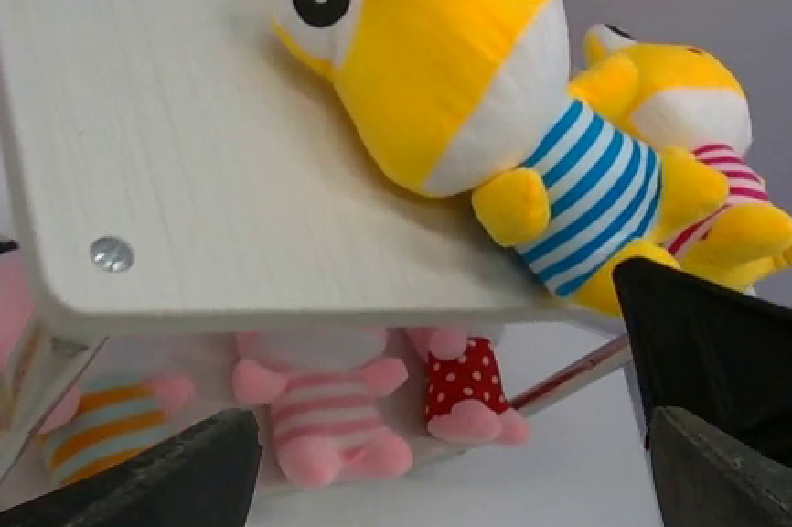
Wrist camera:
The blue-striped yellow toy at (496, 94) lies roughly 17.3 cm from the fingertips.
